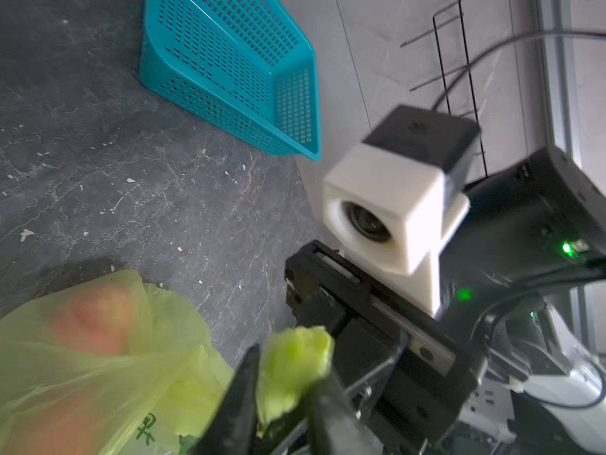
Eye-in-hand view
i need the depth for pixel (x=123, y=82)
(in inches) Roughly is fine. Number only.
12
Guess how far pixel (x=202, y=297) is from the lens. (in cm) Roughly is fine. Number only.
37
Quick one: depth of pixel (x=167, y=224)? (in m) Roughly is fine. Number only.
0.34
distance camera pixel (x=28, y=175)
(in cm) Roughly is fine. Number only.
22
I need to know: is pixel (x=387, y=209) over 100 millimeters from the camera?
No.
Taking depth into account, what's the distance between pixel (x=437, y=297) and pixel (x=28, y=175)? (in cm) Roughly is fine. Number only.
35
